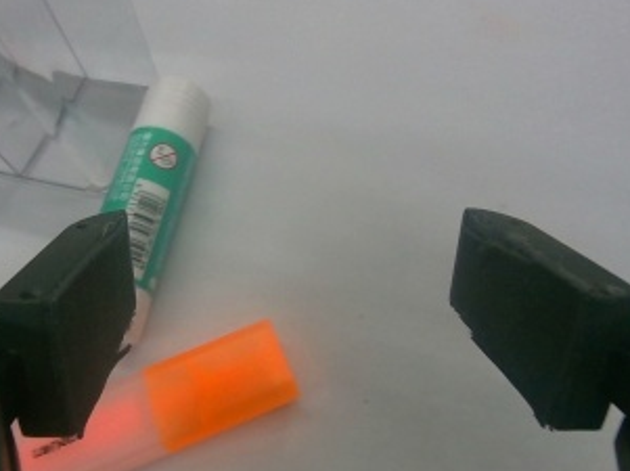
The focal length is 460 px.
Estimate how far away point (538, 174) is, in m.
0.16
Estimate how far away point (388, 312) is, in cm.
14.5
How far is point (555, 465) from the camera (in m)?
0.12
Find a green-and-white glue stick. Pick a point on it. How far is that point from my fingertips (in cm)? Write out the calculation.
Where the fingertips would meet: pixel (296, 267), depth ≈ 11.2 cm
Green-and-white glue stick: pixel (155, 170), depth ≈ 15.2 cm
Ahead = object depth - fingertip depth = 15.2 - 11.2 = 4.0 cm
Right of the fingertips ≈ -4.4 cm
Down from the fingertips ≈ -3.0 cm
Distance = √(ahead² + right² + down²) = √(4.0² + (-4.4)² + (-3.0)²) = 6.7 cm
